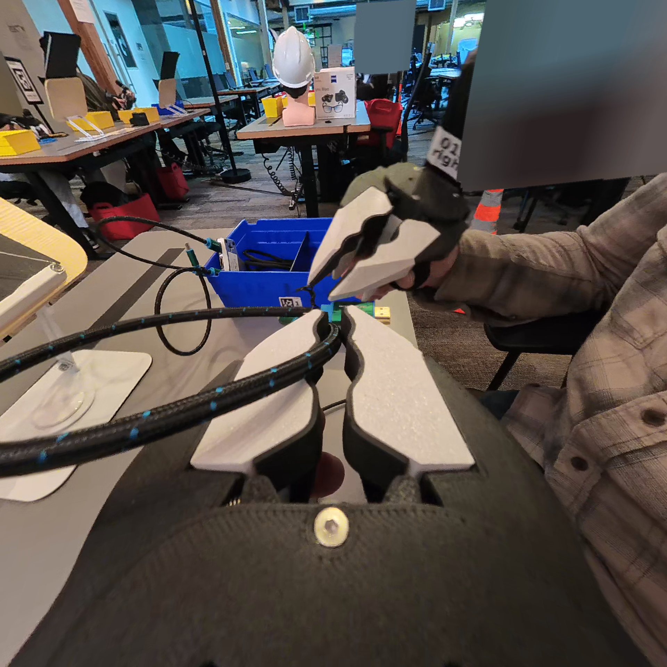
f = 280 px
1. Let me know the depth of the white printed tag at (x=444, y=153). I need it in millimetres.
approx. 220 millimetres
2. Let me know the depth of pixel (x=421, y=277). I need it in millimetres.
approx. 223 millimetres
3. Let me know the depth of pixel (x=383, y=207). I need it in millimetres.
approx. 204 millimetres
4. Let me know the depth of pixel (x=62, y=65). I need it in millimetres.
approx. 1776 millimetres
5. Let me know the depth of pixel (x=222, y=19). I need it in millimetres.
approx. 4922 millimetres
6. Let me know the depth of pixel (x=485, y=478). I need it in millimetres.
approx. 60 millimetres
